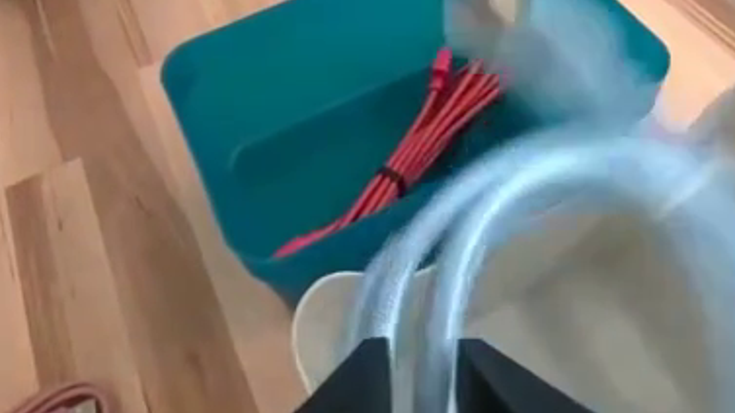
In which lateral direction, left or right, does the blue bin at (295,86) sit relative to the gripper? left
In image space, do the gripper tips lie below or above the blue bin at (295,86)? Below.
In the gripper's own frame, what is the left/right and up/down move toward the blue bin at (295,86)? Left: 0.048 metres / up: 0.024 metres.
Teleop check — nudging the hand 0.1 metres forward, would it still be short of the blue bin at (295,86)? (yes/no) Yes.
